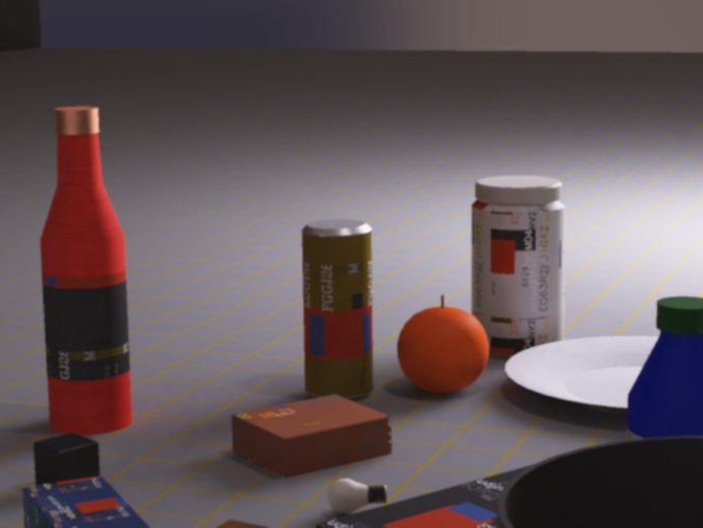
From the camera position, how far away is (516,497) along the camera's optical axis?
666mm

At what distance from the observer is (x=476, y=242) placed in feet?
4.335

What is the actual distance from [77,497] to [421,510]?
0.636 ft

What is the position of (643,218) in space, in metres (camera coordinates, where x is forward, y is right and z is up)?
(2.012, 0.373, 0.058)

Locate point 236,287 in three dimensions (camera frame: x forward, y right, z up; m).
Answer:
(1.626, -0.118, -0.024)

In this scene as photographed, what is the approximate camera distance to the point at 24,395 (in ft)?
4.047

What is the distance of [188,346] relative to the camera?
1.383m

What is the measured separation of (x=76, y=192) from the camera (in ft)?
3.633

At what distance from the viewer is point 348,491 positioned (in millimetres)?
952

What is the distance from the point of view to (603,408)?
45.61 inches

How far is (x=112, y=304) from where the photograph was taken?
112.0cm

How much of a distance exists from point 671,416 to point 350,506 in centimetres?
24.9

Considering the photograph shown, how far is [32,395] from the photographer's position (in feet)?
4.045

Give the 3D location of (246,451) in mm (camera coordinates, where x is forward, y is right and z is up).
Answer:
(1068, -71, -127)

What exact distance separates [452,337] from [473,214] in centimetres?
16.5
